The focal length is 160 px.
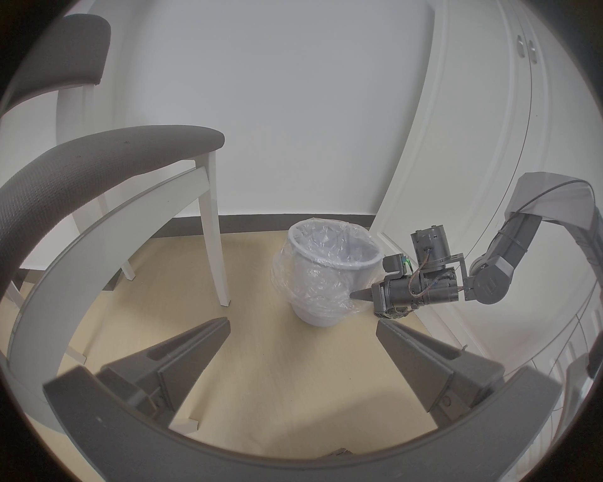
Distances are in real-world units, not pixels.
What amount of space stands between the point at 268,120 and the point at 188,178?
0.47 meters

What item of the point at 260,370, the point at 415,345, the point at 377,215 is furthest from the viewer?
the point at 377,215

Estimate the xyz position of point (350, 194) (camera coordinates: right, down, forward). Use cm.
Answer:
(26.5, -25.1, 83.8)

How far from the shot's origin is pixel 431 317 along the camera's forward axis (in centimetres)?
46.8

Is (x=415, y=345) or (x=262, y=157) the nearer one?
(x=415, y=345)

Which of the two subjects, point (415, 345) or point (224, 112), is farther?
point (224, 112)

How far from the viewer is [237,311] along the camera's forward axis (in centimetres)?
43.6

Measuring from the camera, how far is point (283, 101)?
46.3 cm

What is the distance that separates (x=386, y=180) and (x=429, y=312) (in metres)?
0.73

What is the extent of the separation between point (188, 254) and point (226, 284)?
0.30m

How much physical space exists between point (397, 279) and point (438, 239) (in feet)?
0.33

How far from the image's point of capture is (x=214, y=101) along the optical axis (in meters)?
0.39

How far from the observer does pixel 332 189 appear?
0.77m

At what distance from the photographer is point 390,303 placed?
0.846 feet

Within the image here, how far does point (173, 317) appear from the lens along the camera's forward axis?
35.9cm

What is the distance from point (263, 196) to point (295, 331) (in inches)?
20.96

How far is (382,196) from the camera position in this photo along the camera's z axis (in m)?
0.94

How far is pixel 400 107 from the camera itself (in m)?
0.59

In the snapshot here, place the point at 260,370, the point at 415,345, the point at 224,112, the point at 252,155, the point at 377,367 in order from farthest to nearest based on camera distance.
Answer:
the point at 252,155 → the point at 224,112 → the point at 377,367 → the point at 260,370 → the point at 415,345

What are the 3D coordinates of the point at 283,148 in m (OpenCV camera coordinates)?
(-0.071, -0.360, 0.576)

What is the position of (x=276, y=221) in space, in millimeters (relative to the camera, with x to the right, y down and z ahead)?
(-121, -95, 769)

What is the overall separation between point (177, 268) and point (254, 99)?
2.124 ft

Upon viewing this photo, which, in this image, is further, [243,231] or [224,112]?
[243,231]
